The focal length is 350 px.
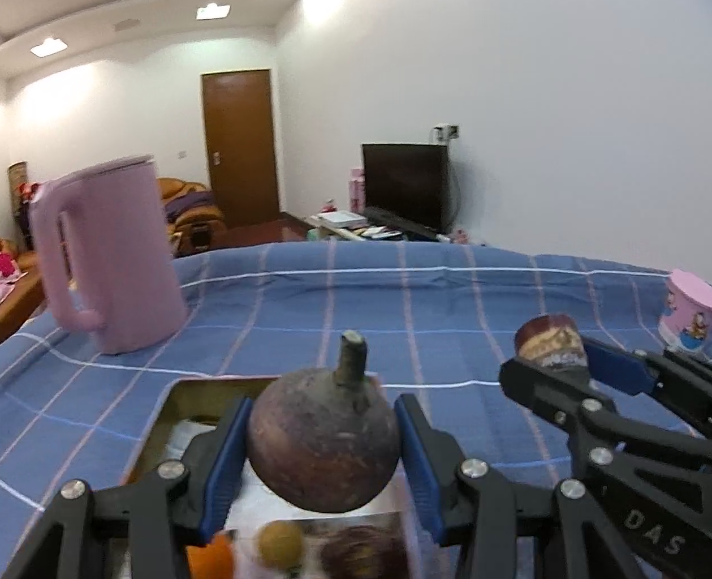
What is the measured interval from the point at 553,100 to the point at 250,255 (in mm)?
1279

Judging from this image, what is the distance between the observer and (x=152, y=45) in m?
2.870

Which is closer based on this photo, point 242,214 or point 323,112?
point 323,112

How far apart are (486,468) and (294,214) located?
4.277 metres

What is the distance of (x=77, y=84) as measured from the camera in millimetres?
2544

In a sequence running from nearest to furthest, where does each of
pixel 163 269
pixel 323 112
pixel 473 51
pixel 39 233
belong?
pixel 39 233, pixel 163 269, pixel 473 51, pixel 323 112

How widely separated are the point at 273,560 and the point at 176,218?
3.418 metres

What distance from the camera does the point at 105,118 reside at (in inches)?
114.40

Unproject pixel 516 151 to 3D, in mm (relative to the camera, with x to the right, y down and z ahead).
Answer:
(693, -591, 1282)

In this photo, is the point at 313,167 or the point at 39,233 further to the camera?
the point at 313,167

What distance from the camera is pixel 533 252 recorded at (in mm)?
1328

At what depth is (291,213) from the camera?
13.967 ft

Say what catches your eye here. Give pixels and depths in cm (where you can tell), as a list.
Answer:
- tall pink jug [112,257]: 29.4 cm
- gold metal tin [175,398]: 21.1 cm
- round dark mangosteen [324,441]: 8.5 cm
- pink printed cup [692,313]
- small yellow-brown fruit [280,543]: 13.5 cm

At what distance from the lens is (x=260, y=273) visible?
1.422 feet

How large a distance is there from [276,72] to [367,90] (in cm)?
240.4

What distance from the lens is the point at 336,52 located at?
239.5 centimetres

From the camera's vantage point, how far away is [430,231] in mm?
1686

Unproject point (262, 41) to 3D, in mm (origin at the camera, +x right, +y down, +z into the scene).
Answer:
(-1096, -3238, 3509)
